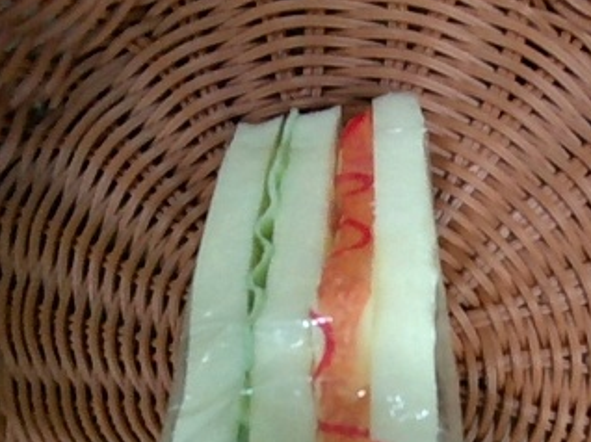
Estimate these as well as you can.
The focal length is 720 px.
Q: need distance point (541, 60) to point (467, 342)
Give it in metres.
A: 0.077 metres
Q: Check whether the distance from the camera to point (341, 281) exceeds 0.3 metres. (Y/N)
A: N
Q: I want to know how far point (482, 155) is from the camera. Give it in metres.
A: 0.190 metres
Q: How far is point (541, 60) from me, looking through this camera? Give it in metres.
A: 0.182 metres
